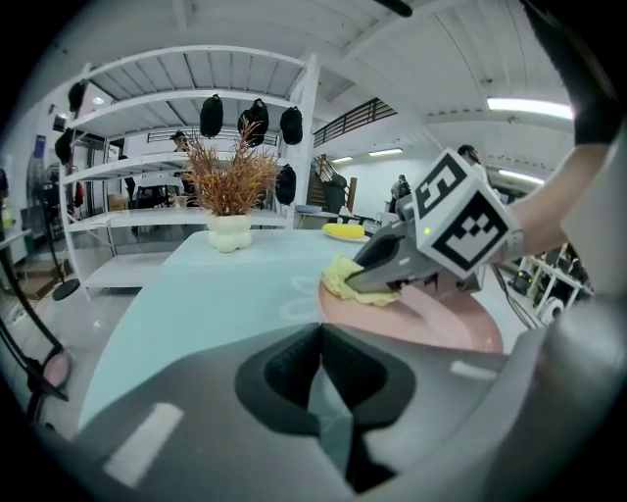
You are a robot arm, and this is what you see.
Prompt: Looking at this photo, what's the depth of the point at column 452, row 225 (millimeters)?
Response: approximately 82 millimetres

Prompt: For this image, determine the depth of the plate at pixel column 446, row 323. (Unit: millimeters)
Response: approximately 152 millimetres

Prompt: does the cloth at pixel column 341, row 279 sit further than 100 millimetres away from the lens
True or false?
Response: true

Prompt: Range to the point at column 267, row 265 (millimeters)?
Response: approximately 277 millimetres

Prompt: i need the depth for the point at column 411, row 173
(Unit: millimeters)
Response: approximately 3437 millimetres

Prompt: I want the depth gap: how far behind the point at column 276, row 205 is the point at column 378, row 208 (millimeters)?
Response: approximately 3087 millimetres

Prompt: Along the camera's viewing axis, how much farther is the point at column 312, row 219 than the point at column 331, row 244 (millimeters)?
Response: approximately 884 millimetres

